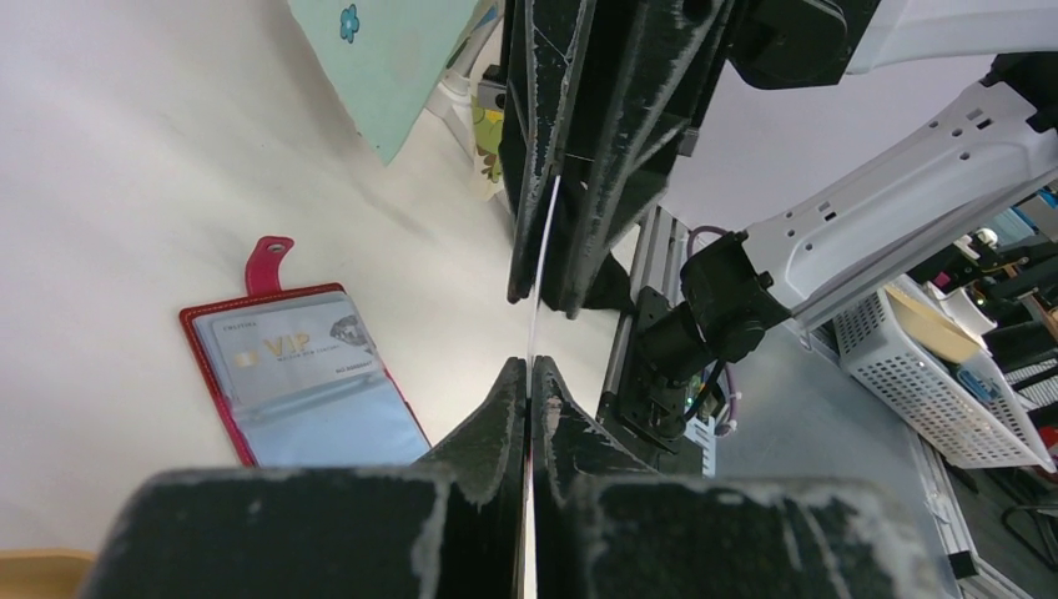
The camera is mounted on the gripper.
the VIP credit card at (x=296, y=348) overall length: 0.086 metres.
range to the VIP credit card at (x=296, y=348): 0.331 metres.
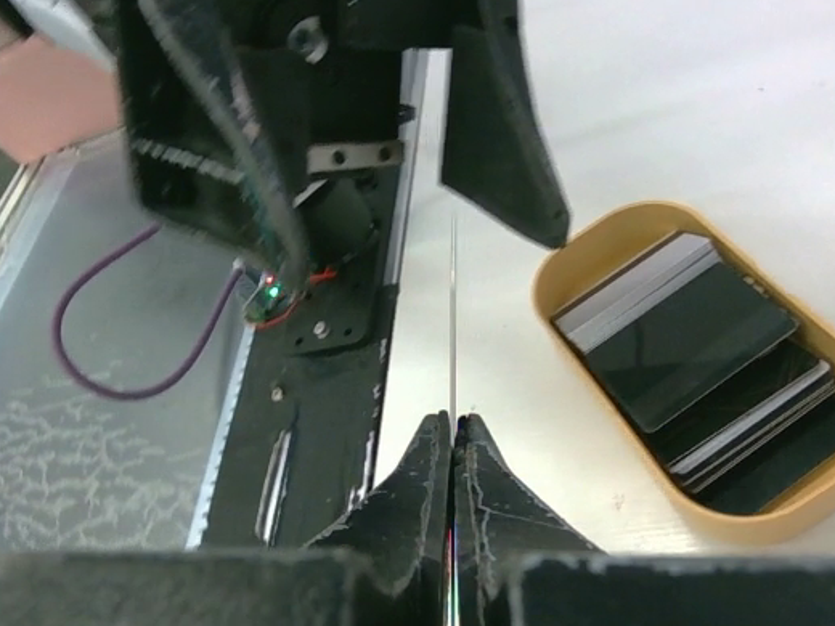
the card holder at (x=585, y=268) overall length: 0.191 metres.
range to the tan tray: 0.395 metres.
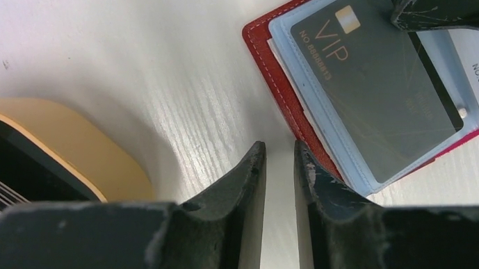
the black VIP card overall length: 0.086 metres.
range to the black VIP card: 0.143 metres.
